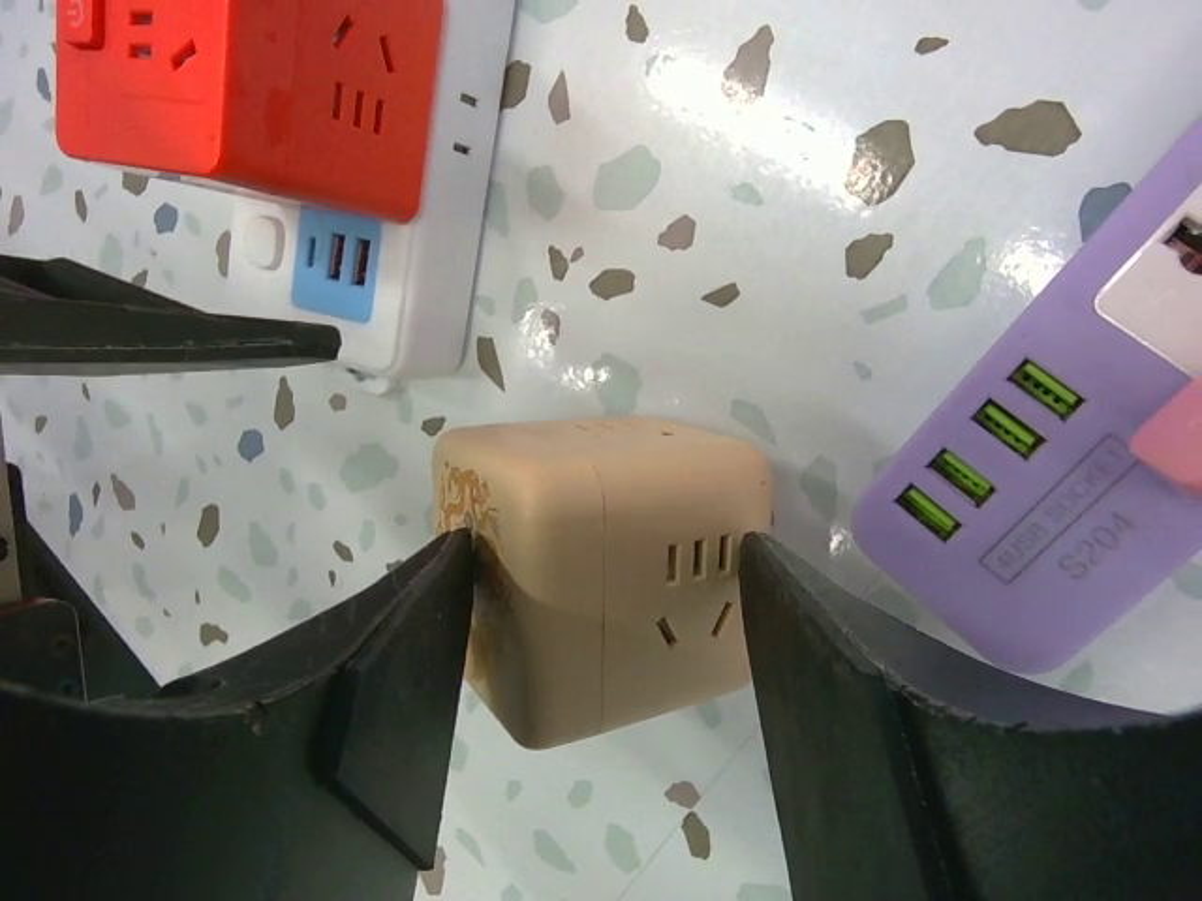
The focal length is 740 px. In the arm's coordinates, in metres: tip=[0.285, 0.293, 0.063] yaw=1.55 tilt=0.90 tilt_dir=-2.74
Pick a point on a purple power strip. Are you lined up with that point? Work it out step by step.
Purple power strip: pixel (1078, 530)
Going straight down, the gripper lands at: (608, 550)
Offset right in the image ≈ 0.083 m
Offset up in the image ≈ 0.008 m
Image right, in the arm's axes = (cos(yaw), sin(yaw)) = (cos(1.55), sin(1.55)) = (0.021, 1.000)
Image up, in the arm's axes = (-sin(yaw), cos(yaw)) = (-1.000, 0.021)
Move = offset right × image right + offset up × image up = 0.083 × (0.021, 1.000) + 0.008 × (-1.000, 0.021) = (-0.006, 0.083) m
Goal = tip + move = (0.285, 0.293) + (-0.006, 0.083) = (0.279, 0.376) m
Length of the move = √((-0.006)² + 0.083²) = 0.083 m
Lined up (within 0.02 m)? 0.083 ≥ 0.02, so no
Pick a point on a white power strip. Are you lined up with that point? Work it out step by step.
White power strip: pixel (410, 338)
Going straight down, the gripper lands at: (608, 550)
Offset right in the image ≈ -0.081 m
Offset up in the image ≈ 0.048 m
Image right, in the arm's axes = (cos(yaw), sin(yaw)) = (cos(1.55), sin(1.55)) = (0.021, 1.000)
Image up, in the arm's axes = (-sin(yaw), cos(yaw)) = (-1.000, 0.021)
Move = offset right × image right + offset up × image up = -0.081 × (0.021, 1.000) + 0.048 × (-1.000, 0.021) = (-0.050, -0.080) m
Goal = tip + move = (0.285, 0.293) + (-0.050, -0.080) = (0.235, 0.213) m
Length of the move = √((-0.050)² + (-0.080)²) = 0.094 m
Lined up (within 0.02 m)? 0.094 ≥ 0.02, so no
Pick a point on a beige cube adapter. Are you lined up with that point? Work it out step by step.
Beige cube adapter: pixel (607, 524)
Going straight down, the gripper lands at: (608, 550)
Offset right in the image ≈ 0.006 m
Offset up in the image ≈ 0.008 m
Image right, in the arm's axes = (cos(yaw), sin(yaw)) = (cos(1.55), sin(1.55)) = (0.021, 1.000)
Image up, in the arm's axes = (-sin(yaw), cos(yaw)) = (-1.000, 0.021)
Move = offset right × image right + offset up × image up = 0.006 × (0.021, 1.000) + 0.008 × (-1.000, 0.021) = (-0.008, 0.006) m
Goal = tip + move = (0.285, 0.293) + (-0.008, 0.006) = (0.277, 0.299) m
Length of the move = √((-0.008)² + 0.006²) = 0.010 m
Lined up (within 0.02 m)? 0.010 < 0.02, so yes
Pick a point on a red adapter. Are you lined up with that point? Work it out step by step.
Red adapter: pixel (290, 98)
Going straight down, the gripper lands at: (608, 550)
Offset right in the image ≈ -0.066 m
Offset up in the image ≈ 0.095 m
Image right, in the arm's axes = (cos(yaw), sin(yaw)) = (cos(1.55), sin(1.55)) = (0.021, 1.000)
Image up, in the arm's axes = (-sin(yaw), cos(yaw)) = (-1.000, 0.021)
Move = offset right × image right + offset up × image up = -0.066 × (0.021, 1.000) + 0.095 × (-1.000, 0.021) = (-0.096, -0.064) m
Goal = tip + move = (0.285, 0.293) + (-0.096, -0.064) = (0.189, 0.229) m
Length of the move = √((-0.096)² + (-0.064)²) = 0.115 m
Lined up (within 0.02 m)? 0.115 ≥ 0.02, so no
